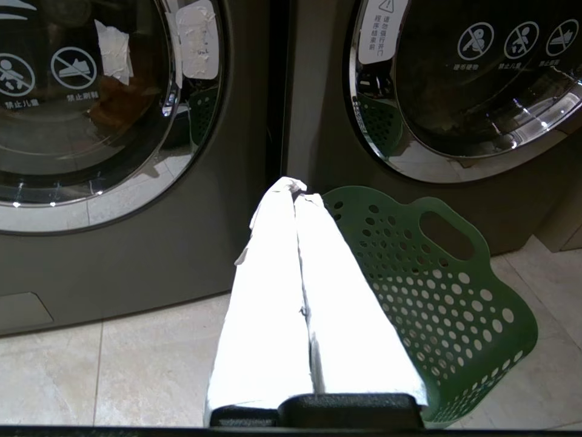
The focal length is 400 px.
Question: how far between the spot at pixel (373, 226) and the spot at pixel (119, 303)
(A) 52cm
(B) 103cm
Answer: (A)

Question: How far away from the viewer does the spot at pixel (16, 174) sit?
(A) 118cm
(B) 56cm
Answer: (B)

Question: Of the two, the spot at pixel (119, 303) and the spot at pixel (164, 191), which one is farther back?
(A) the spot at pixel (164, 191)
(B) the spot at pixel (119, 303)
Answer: (B)

